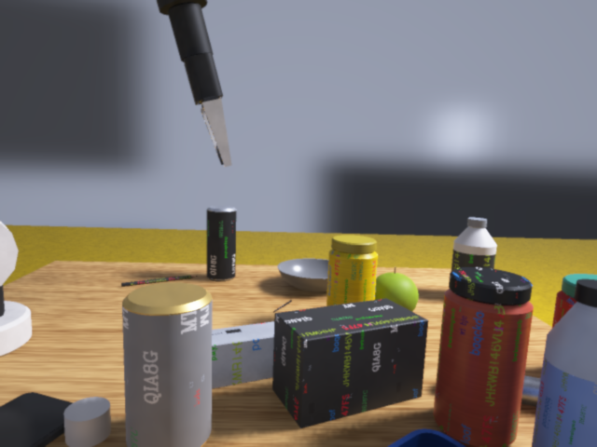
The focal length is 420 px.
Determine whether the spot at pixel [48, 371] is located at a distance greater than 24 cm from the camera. Yes
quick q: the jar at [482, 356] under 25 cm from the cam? No
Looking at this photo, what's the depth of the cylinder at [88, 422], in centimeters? Roughly 32.6 cm
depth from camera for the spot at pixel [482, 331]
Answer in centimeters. Roughly 32.5 cm
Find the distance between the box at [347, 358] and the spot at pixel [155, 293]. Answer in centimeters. Roughly 17.2 cm
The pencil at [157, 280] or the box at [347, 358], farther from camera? The pencil
